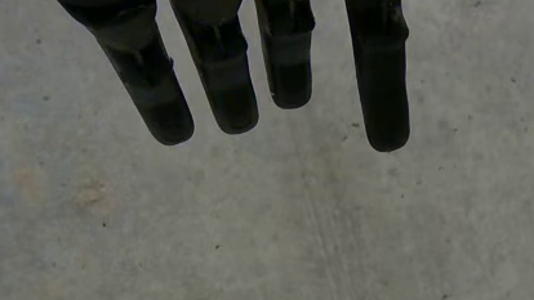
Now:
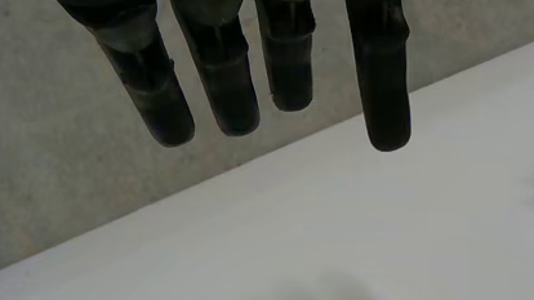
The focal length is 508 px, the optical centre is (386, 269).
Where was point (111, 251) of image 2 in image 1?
out of view
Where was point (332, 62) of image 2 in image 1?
out of view
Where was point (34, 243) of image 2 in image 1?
out of view
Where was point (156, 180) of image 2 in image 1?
out of view
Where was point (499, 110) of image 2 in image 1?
out of view
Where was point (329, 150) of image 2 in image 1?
out of view
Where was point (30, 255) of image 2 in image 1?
out of view
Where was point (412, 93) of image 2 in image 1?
out of view
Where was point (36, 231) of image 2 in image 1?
out of view
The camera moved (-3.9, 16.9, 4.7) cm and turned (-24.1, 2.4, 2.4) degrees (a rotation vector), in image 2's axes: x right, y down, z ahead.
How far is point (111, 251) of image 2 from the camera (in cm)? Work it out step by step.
Match in image 1: out of view, so can't triangulate
Depth by eye ~ 51.0 cm
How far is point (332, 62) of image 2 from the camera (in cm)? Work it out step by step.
Match in image 1: out of view, so can't triangulate
Depth by eye ~ 61.9 cm
